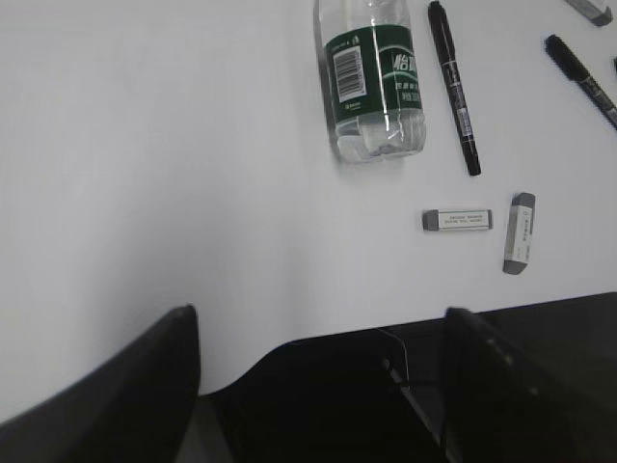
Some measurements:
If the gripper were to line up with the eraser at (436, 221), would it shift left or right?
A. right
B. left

A.

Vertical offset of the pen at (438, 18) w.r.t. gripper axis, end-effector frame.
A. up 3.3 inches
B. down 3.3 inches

A.

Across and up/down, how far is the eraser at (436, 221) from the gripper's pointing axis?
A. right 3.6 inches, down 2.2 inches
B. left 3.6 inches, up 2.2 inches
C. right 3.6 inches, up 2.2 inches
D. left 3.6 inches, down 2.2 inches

A.

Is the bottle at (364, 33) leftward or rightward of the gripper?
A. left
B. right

B.

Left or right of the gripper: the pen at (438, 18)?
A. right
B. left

A.

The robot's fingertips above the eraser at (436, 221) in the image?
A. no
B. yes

A.

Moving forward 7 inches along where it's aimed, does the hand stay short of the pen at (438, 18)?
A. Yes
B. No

A.

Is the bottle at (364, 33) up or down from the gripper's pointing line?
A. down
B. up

B.

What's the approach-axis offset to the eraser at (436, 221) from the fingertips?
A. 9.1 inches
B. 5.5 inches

A.

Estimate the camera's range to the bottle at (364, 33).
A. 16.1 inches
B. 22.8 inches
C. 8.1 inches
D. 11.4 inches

D.

